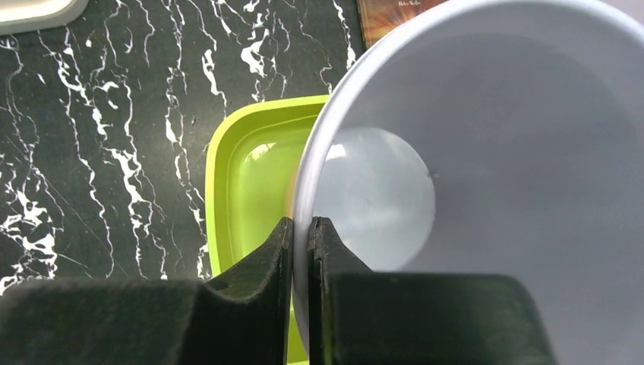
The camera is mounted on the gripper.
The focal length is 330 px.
Query: Need the farther of the point at (408,133) and the point at (2,210) from the camera.
[A] the point at (2,210)
[B] the point at (408,133)
Result: A
Query: Need the farther of the point at (493,215) and the point at (629,272) from the camera.
[A] the point at (629,272)
[B] the point at (493,215)
Result: B
Query: Need the farther of the point at (519,146) and the point at (154,36) from the camera.
[A] the point at (154,36)
[B] the point at (519,146)
Result: A
Query: what depth is the point at (487,239) at
[A] 12.5 centimetres
[B] 20.3 centimetres
Result: B
Query: For the log: distance between the point at (2,210) and the point at (629,272)?
[A] 50.7 centimetres
[B] 105.1 centimetres
Result: A
Query: How far is the point at (154,36) located from the point at (493,215)?
[A] 22.0 centimetres
[B] 12.6 centimetres
[C] 67.4 centimetres
[D] 38.5 centimetres
Result: D
